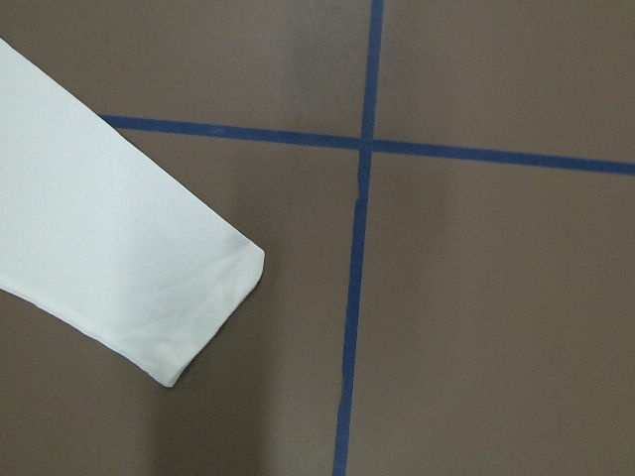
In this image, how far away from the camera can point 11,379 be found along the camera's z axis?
347 millimetres

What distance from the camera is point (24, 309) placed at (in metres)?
0.352

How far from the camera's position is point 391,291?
1.173 ft

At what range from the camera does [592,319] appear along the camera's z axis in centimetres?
35.7

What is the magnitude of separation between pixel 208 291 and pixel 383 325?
13.7 cm

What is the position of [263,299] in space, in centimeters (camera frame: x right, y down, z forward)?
(-4.3, 4.9, 35.6)

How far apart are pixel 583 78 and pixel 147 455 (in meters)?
0.455

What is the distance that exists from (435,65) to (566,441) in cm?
31.2

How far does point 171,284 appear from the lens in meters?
0.355

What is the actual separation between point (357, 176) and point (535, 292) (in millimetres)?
166

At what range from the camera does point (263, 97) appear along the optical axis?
1.218 feet

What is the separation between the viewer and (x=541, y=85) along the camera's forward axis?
14.76 inches

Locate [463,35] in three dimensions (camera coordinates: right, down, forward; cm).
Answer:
(12.0, -16.6, 37.8)

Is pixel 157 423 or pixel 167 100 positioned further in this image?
pixel 167 100

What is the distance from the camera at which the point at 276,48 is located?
0.375m

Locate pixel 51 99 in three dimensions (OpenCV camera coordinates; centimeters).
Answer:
(-21.5, -11.0, 36.8)

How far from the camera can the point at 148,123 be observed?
368mm

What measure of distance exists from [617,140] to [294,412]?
1.105ft

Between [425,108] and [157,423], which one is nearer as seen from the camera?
[157,423]

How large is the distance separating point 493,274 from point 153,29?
33.8 centimetres
